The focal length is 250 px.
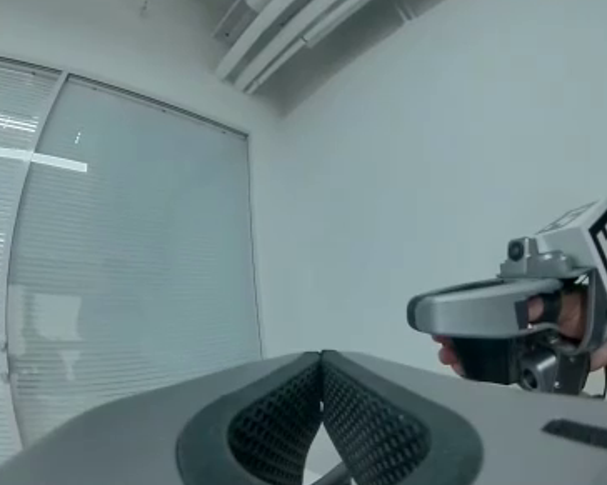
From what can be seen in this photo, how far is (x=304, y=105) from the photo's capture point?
160.4cm

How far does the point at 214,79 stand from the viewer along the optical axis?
1375mm

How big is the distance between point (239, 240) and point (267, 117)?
89.3 centimetres

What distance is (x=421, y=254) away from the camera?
95.1cm

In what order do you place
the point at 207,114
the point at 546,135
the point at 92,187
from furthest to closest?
the point at 207,114
the point at 92,187
the point at 546,135

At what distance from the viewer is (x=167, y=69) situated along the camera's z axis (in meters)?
1.17

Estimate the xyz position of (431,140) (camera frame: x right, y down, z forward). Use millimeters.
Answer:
(548, -444, 963)

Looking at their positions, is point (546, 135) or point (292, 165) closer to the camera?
point (546, 135)

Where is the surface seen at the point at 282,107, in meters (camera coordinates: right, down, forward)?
(-0.164, -0.996, 1.724)

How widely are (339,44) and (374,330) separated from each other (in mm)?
1801

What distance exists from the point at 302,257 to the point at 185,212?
2.167ft

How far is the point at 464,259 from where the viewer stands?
2.715 ft

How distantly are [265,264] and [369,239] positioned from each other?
58.5 centimetres

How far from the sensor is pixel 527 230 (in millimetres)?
675

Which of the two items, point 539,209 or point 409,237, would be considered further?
point 409,237

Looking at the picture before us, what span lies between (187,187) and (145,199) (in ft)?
0.70

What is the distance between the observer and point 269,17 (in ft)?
3.52

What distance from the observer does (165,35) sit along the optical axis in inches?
46.38

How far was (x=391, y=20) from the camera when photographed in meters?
1.16

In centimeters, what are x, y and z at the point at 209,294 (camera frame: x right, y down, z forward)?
(-44.5, 24.4, 114.8)

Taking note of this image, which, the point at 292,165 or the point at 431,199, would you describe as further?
the point at 292,165

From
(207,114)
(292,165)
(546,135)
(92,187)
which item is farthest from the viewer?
(292,165)

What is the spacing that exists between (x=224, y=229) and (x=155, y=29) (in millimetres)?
1319
